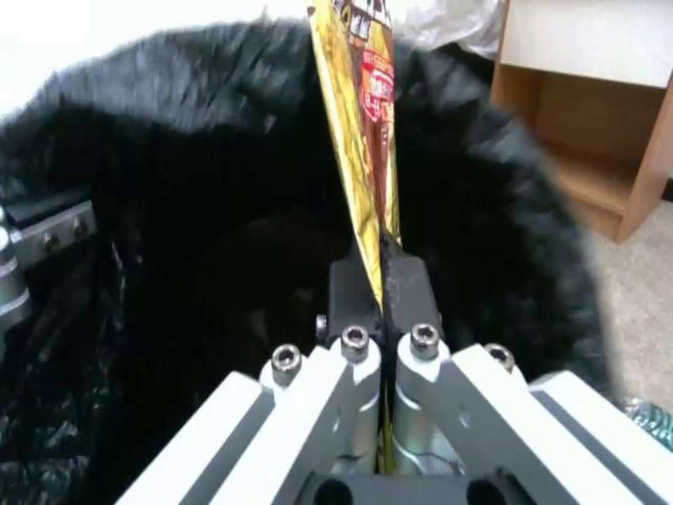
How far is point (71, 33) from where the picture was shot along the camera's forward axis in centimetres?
43.7

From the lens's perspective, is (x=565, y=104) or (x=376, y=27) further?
(x=565, y=104)

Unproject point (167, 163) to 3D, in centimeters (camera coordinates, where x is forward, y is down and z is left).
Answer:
(15.2, -3.0, 7.5)

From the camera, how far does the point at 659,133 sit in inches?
29.10

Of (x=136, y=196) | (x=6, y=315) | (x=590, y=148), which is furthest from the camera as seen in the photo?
(x=590, y=148)

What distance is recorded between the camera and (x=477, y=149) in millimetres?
141

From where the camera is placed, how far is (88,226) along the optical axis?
148mm

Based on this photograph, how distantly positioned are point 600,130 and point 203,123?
1.284 metres

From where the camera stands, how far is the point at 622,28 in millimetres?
729

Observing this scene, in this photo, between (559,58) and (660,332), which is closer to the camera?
(660,332)

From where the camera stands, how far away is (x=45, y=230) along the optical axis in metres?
0.134

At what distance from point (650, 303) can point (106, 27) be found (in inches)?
39.91

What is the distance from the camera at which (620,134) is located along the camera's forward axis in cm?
101.3

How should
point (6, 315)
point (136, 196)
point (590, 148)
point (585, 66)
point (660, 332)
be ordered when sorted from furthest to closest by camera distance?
1. point (590, 148)
2. point (585, 66)
3. point (660, 332)
4. point (136, 196)
5. point (6, 315)

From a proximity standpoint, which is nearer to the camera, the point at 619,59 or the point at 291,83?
the point at 291,83

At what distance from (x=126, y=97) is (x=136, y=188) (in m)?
0.032

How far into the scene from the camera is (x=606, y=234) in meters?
0.860

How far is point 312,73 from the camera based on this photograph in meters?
0.149

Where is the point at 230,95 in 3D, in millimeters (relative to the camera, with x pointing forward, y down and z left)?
(147, -51, 46)

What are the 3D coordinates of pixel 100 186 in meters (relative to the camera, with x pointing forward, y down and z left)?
(0.148, -0.021, 0.103)

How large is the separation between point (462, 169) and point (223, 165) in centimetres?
10.7

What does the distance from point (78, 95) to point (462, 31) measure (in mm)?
924

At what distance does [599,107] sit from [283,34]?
4.078ft
